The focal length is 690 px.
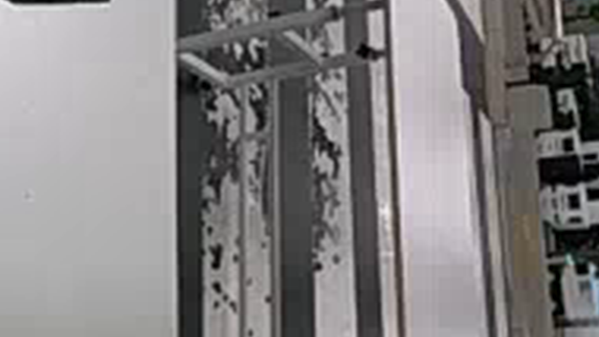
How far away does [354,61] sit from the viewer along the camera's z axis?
1836 millimetres

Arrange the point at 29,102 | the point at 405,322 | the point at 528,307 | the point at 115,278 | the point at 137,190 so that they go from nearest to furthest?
1. the point at 29,102
2. the point at 115,278
3. the point at 137,190
4. the point at 405,322
5. the point at 528,307

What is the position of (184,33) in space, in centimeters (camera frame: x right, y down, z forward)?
(-32.0, -38.4, 199.1)

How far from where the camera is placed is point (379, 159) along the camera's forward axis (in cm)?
339.2

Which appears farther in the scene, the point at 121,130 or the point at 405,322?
the point at 405,322

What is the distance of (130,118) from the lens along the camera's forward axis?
57.6 centimetres

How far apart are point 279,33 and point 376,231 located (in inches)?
69.52

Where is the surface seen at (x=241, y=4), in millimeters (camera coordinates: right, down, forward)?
(-186, -540, 2297)

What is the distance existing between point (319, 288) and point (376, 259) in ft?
2.210

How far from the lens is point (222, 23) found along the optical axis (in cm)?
218.6

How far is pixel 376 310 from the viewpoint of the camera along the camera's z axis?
3.135m

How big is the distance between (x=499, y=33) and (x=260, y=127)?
4.768 meters

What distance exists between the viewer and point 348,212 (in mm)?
2949

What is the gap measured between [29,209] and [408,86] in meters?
0.975

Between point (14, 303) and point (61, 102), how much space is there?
14.7cm

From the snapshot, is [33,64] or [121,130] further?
[121,130]

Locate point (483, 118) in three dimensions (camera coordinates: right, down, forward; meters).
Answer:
(1.656, -0.451, 6.018)

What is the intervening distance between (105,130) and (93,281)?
0.118 m

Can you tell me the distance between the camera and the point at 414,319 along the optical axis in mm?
1214

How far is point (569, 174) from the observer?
28.211 ft

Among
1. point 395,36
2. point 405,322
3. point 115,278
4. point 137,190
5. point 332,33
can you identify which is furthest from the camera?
point 332,33

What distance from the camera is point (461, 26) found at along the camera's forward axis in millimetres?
5610
